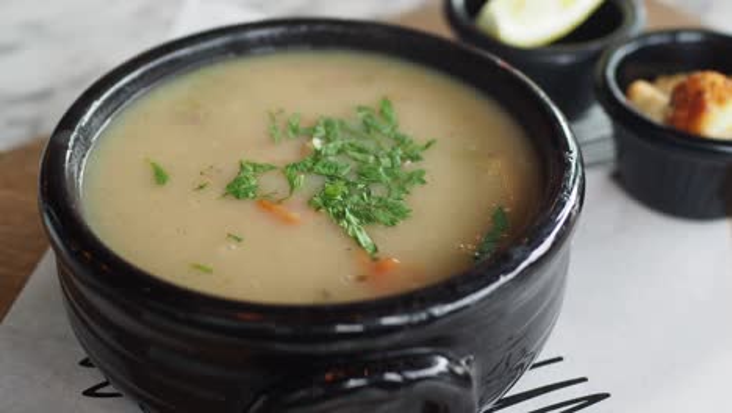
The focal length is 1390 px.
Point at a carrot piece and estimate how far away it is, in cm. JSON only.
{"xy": [279, 211], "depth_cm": 40.1}
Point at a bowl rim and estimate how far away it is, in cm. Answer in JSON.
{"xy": [293, 315], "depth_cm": 34.4}
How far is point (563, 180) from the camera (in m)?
0.393
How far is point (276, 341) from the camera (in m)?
0.344
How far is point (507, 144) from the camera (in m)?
0.433
